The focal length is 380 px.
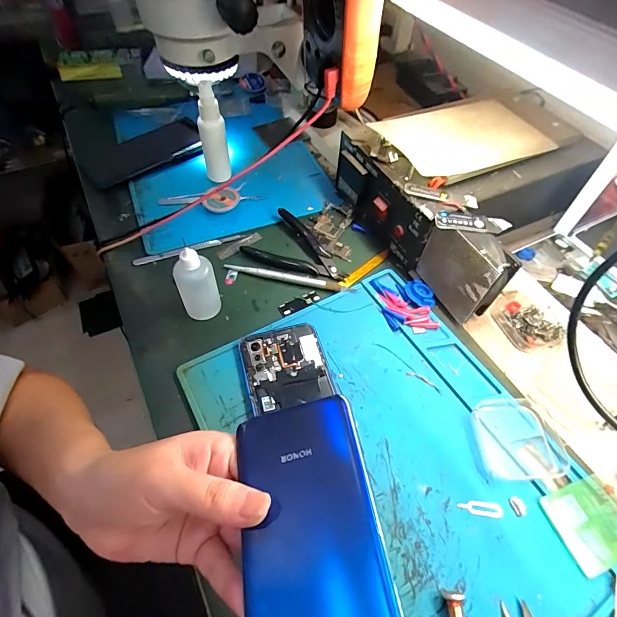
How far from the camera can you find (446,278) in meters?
0.376

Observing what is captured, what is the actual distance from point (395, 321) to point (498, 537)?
0.193 metres

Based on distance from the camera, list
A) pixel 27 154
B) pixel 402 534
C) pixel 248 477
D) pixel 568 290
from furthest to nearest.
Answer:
pixel 27 154 > pixel 568 290 > pixel 402 534 > pixel 248 477

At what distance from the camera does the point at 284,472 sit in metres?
0.215

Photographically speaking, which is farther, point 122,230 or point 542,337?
point 122,230

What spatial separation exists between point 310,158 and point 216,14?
0.212m

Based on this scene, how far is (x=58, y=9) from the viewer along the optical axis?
0.685 metres

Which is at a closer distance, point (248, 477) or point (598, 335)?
point (248, 477)

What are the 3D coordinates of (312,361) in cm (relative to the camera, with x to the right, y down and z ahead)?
(0.4, 4.9, 34.7)

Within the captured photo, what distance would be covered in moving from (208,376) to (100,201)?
11.61 inches

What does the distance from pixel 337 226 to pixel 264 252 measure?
97 millimetres

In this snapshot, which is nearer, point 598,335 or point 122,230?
point 598,335

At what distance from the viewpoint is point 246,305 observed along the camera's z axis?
1.296 ft

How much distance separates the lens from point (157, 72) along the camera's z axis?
0.653m

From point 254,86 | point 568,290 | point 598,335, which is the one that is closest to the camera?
point 598,335

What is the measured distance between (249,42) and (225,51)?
28mm

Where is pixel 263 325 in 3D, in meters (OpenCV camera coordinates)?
(-0.045, 0.017, 0.380)

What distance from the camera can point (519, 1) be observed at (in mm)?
255

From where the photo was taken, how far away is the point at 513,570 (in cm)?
26.5

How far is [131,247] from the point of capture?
426mm

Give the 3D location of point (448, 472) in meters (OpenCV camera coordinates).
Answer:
(0.112, 0.132, 0.303)

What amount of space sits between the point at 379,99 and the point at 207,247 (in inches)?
16.96

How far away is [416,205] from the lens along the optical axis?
0.361m
